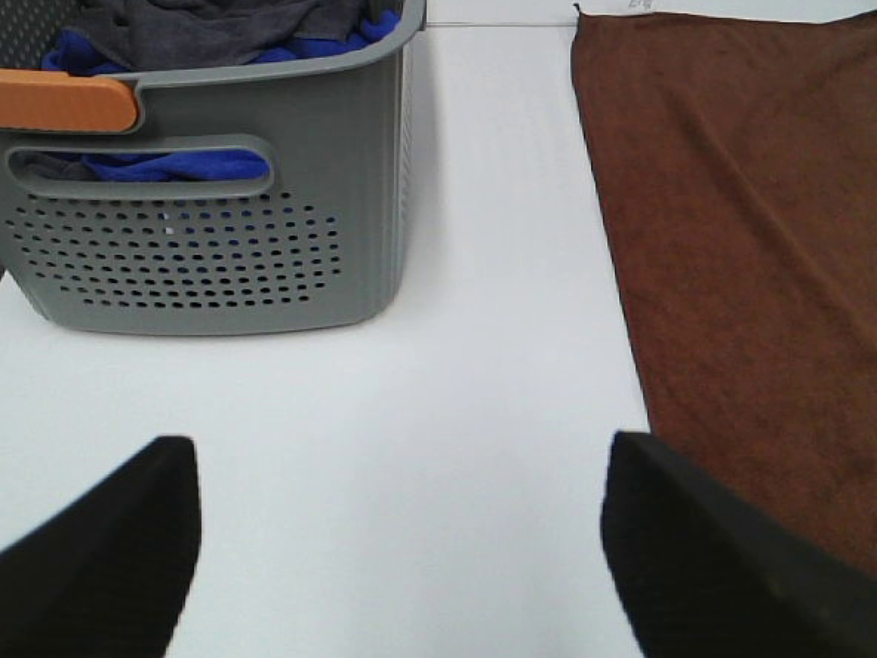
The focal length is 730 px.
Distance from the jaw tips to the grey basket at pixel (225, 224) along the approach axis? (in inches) Close to 10.0 in.
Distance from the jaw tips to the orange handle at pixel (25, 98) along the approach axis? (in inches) Close to 8.2 in.
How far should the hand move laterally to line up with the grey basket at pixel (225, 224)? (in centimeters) About 8.4 cm left.
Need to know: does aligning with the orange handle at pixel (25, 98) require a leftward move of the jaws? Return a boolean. True
